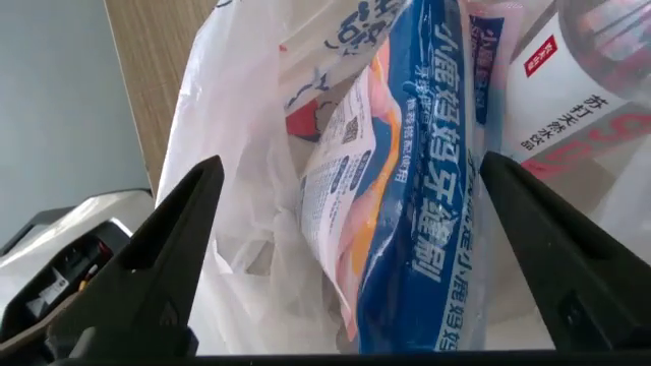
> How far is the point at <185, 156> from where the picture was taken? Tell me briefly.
Roughly 15.7 centimeters from the viewpoint.
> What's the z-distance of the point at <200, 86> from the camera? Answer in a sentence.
The point at <200, 86> sits about 15.7 centimeters away.
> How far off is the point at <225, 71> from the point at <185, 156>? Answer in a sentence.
I get 4.6 centimeters.
